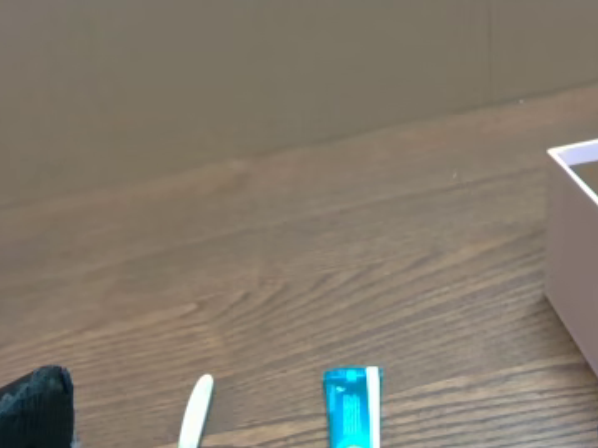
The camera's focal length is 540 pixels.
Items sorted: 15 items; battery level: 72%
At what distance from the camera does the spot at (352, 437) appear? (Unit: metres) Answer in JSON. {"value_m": 0.27}
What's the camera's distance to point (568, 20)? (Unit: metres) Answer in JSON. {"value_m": 0.55}
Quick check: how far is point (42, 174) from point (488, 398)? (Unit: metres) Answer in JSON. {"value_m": 0.52}
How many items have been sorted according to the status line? 15 items
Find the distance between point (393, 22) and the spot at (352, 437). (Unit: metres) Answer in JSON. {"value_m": 0.42}
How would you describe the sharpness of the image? Slightly soft and blurry
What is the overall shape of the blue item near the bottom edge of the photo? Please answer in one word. Rectangular
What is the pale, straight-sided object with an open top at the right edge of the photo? An open box
